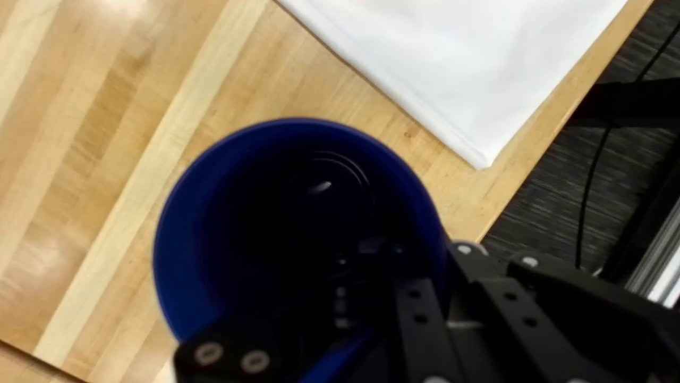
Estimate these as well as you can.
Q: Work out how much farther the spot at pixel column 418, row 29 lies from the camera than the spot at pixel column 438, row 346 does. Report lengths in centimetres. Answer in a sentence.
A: I'd say 23.1 centimetres.
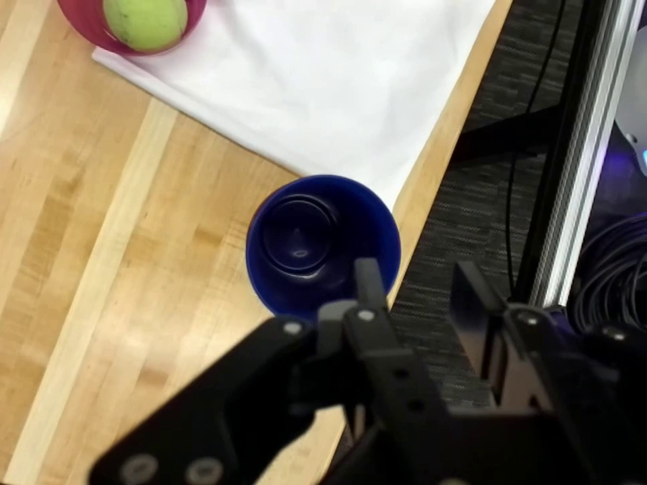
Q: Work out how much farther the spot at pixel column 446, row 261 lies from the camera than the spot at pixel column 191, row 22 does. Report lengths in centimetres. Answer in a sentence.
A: I'd say 118.7 centimetres.
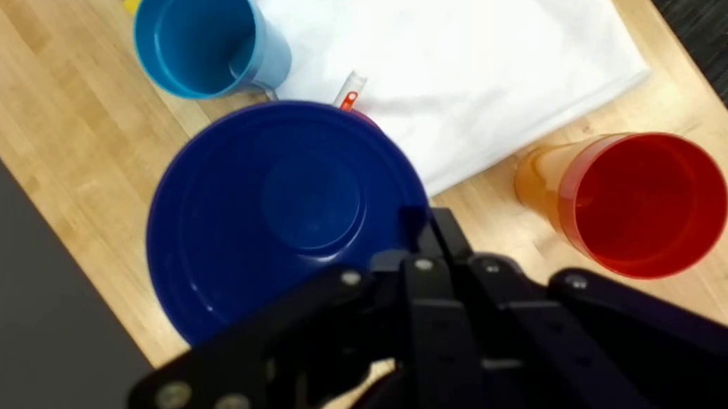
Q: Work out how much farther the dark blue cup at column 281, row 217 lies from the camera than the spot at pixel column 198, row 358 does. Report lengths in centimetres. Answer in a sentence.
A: I'd say 12.1 centimetres.
